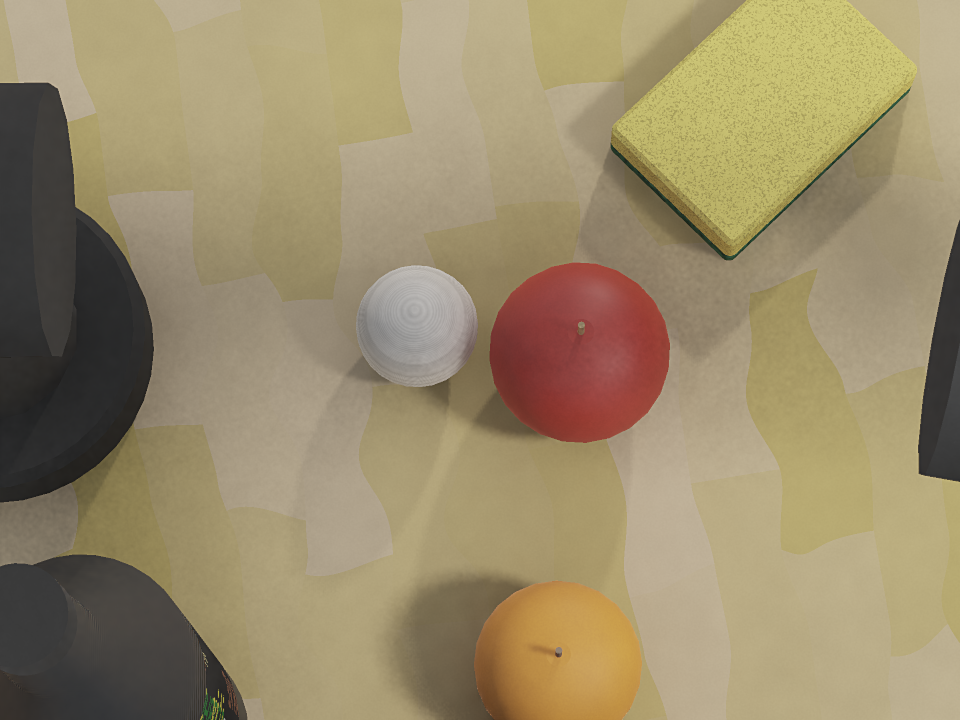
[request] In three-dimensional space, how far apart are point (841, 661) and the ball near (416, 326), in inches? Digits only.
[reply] 8.3
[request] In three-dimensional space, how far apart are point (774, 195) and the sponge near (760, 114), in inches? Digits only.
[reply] 1.3
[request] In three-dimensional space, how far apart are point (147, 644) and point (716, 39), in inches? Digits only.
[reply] 15.1
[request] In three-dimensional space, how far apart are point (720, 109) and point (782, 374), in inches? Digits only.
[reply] 4.3
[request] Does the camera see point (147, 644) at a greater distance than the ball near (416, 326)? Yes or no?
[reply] no
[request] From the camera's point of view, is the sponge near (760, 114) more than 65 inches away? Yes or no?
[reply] no
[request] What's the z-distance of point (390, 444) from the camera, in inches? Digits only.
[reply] 44.8
